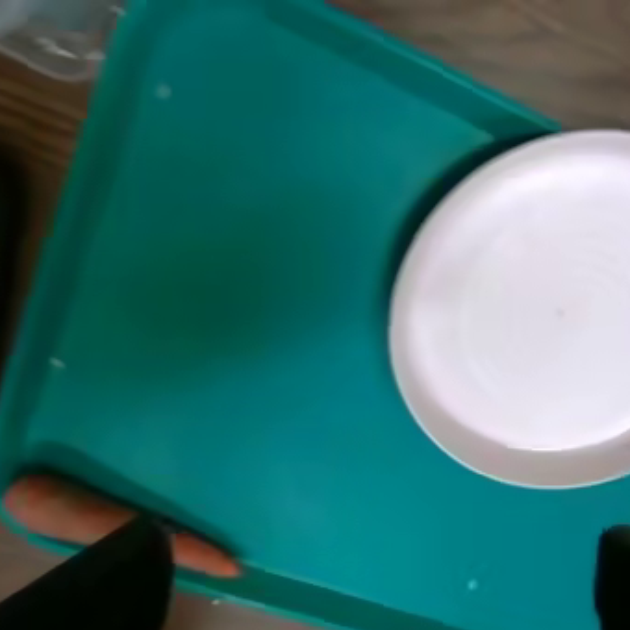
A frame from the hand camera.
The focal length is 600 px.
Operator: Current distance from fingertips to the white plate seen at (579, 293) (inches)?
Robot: 9.8
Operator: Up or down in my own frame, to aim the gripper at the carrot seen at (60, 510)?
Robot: down
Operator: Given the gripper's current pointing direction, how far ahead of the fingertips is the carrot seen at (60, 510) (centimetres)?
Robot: 15.9
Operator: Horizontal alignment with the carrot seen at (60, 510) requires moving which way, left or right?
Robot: left
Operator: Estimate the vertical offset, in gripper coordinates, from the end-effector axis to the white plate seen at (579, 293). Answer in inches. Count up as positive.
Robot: -1.9
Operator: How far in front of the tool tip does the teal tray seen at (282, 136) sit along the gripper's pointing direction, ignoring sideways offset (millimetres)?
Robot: 221
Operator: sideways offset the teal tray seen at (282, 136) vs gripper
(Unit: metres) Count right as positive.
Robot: -0.047
